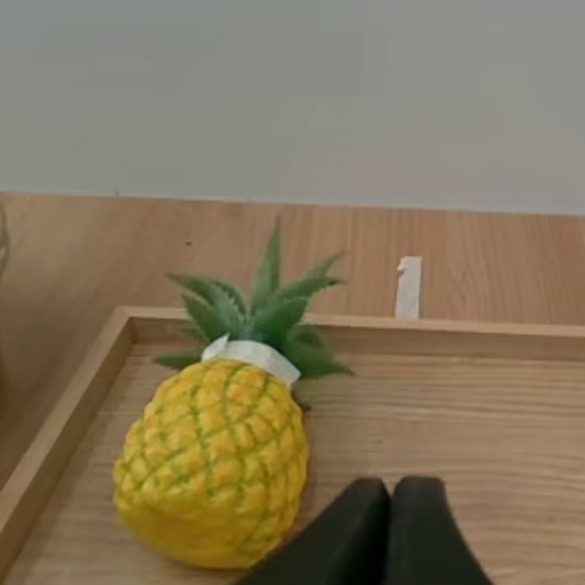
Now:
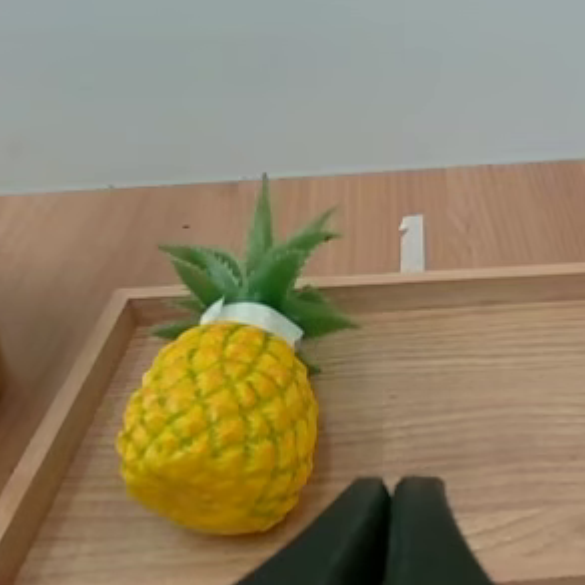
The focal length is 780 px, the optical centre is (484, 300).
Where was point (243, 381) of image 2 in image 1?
[242, 423]
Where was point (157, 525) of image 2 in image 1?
[140, 550]
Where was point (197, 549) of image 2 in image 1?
[180, 578]
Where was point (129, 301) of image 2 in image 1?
[129, 319]
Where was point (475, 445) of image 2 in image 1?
[455, 499]
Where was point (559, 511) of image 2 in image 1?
[530, 573]
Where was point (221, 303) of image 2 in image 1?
[225, 340]
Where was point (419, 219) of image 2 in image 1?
[417, 261]
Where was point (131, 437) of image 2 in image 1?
[129, 468]
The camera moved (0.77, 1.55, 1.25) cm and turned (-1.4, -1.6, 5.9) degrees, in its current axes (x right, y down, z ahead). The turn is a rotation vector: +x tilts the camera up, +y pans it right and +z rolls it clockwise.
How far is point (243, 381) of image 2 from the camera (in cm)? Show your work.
Match in image 1: (242, 423)
Lens distortion: small
Without the rotation = (242, 423) rotated by (1.4, 1.6, -5.9) degrees = (279, 425)
Parallax in y = 425 - 381 = 44 px
Pixels from centre = 425 - 300 = 125 px
Depth = (focal length * move down - pixels from centre * move ahead) / parallax = (780 * 1.55 - 125 * 1.25) / 44 = (1209 - 156.25) / 44 = 1052.75 / 44 = 23.9 cm
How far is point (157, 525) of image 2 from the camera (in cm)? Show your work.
Match in image 1: (140, 550)
Lens distortion: small
Without the rotation = (140, 550) rotated by (1.4, 1.6, -5.9) degrees = (194, 559)
Parallax in x = 194 - 157 = 37 px
Pixels from centre = 194 - 484 = -290 px
Depth = (focal length * move right - pixels from centre * move ahead) / parallax = (780 * 0.77 - (-290) * 1.25) / 37 = (600.6 - (-362.5)) / 37 = 963.1 / 37 = 26.0 cm
